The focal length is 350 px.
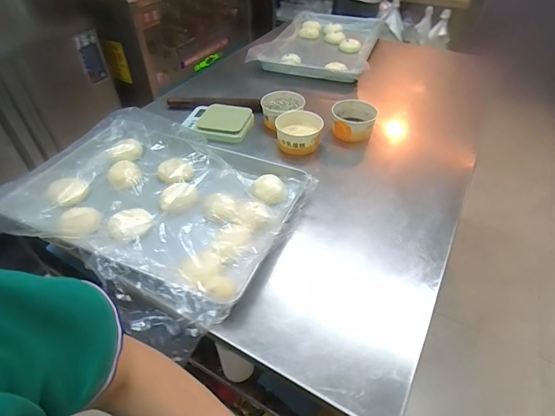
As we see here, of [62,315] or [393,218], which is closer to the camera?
[62,315]

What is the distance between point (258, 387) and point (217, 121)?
2.406 ft

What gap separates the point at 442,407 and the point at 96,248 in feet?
3.95

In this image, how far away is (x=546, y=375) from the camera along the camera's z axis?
1359mm

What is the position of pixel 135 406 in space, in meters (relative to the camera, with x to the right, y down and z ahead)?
(-0.145, 0.202, 0.360)

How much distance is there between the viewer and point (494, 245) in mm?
1795

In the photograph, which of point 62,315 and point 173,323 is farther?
point 173,323

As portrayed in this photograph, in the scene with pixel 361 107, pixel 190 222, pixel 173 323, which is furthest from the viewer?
pixel 361 107

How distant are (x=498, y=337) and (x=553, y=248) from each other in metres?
0.70

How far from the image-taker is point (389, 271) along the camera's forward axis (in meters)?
0.70

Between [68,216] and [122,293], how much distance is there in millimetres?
264

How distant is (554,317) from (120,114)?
1907mm

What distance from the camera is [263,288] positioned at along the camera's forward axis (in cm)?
68.1

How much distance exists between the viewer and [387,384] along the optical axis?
54.9cm

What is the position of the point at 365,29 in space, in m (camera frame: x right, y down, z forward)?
(0.396, -0.809, 1.604)

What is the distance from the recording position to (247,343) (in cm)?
60.5

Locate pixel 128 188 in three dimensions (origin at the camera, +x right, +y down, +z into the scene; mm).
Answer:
(-361, -48, 853)

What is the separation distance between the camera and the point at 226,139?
3.412 feet

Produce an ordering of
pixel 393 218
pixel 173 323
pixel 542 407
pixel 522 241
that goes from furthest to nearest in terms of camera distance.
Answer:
pixel 522 241 > pixel 542 407 > pixel 393 218 > pixel 173 323

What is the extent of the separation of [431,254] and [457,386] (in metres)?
0.81

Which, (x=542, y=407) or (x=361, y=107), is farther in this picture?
(x=542, y=407)

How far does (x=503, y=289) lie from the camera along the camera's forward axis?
5.350 feet

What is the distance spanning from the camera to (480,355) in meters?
1.36
